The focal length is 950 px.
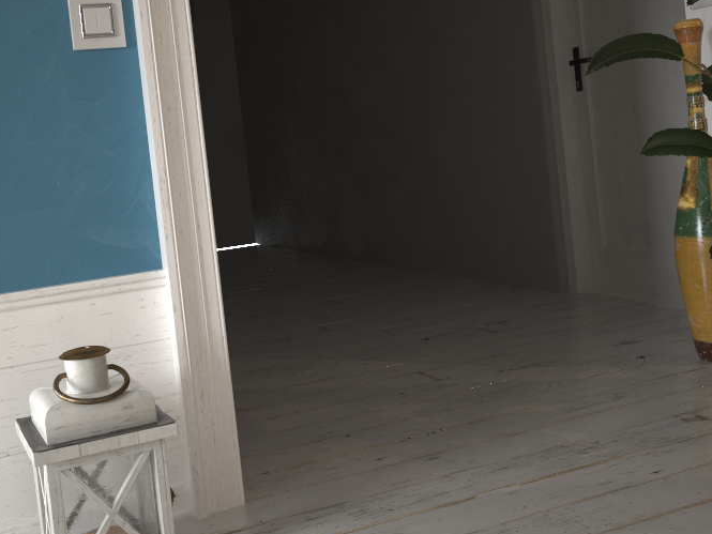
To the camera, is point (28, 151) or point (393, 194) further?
point (393, 194)

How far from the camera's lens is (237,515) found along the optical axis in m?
2.28

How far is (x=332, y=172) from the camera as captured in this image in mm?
6909

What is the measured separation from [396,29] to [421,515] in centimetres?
407

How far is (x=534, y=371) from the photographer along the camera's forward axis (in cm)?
333

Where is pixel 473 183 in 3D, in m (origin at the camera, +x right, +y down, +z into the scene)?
(0.64, -0.46, 5.25)

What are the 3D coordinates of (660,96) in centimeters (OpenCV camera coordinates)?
(129, -73, 408)

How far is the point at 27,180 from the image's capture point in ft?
6.86

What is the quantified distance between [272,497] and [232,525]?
179 millimetres

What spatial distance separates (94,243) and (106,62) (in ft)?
1.39

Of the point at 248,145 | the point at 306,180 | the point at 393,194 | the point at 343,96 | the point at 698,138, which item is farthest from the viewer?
the point at 248,145

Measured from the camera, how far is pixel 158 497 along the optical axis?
1952 millimetres

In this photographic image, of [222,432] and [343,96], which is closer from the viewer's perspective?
[222,432]

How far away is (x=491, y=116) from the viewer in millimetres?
4989

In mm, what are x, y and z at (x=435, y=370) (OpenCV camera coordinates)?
(280, 367, 3467)

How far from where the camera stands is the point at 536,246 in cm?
483

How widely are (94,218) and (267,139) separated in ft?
19.5

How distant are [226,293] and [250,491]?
3415mm

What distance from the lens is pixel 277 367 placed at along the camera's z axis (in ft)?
12.3

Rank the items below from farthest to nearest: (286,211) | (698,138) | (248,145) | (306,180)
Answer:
1. (248,145)
2. (286,211)
3. (306,180)
4. (698,138)

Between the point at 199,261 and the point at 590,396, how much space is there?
1367 mm

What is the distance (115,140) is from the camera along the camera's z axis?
2169 mm

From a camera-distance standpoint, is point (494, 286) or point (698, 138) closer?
point (698, 138)
